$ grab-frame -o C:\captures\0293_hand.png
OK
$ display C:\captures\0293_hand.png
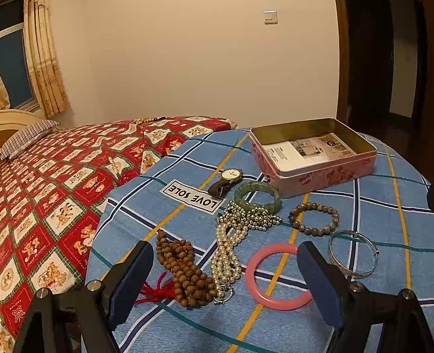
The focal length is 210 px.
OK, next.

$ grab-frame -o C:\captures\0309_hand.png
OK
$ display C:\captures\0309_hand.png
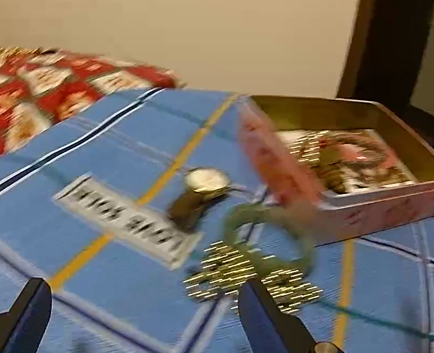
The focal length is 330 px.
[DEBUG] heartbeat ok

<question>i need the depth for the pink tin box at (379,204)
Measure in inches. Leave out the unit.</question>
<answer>9.4</answer>
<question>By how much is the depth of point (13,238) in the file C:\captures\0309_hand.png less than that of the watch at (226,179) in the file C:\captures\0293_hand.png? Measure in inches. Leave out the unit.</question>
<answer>6.4</answer>
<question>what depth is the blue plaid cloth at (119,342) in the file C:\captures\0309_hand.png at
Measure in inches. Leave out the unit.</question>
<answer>5.6</answer>
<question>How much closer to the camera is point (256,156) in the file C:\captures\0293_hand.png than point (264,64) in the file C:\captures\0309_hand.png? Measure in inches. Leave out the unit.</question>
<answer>39.3</answer>
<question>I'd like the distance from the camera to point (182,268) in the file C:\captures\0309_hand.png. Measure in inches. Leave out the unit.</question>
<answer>7.8</answer>
